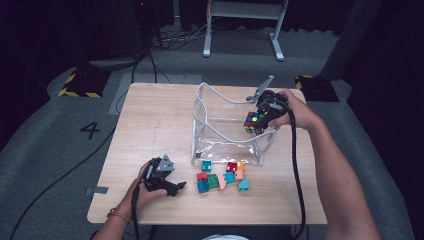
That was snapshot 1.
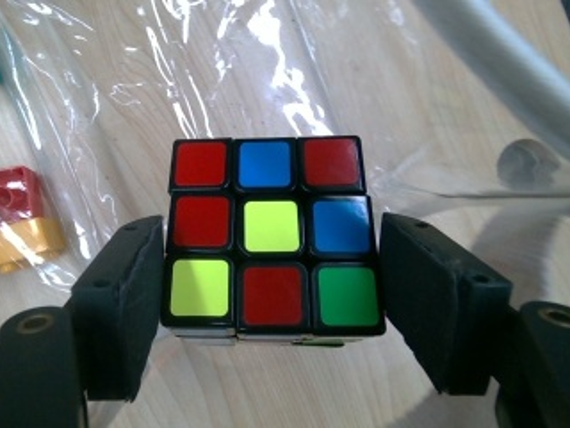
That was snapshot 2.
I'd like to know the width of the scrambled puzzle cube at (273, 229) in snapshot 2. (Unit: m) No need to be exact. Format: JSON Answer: {"value_m": 0.05}
